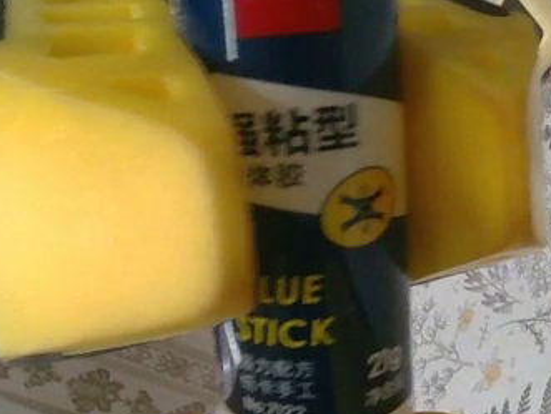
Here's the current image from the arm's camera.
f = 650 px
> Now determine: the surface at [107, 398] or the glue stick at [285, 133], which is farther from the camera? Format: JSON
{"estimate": "surface at [107, 398]"}
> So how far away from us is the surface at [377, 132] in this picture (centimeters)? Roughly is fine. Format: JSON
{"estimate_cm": 7}
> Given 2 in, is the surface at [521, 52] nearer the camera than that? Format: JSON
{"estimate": false}
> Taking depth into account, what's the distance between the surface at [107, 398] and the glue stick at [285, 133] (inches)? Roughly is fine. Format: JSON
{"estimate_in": 33}
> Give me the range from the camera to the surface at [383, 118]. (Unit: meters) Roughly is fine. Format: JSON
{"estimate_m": 0.07}
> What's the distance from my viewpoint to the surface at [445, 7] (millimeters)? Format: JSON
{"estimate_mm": 90}
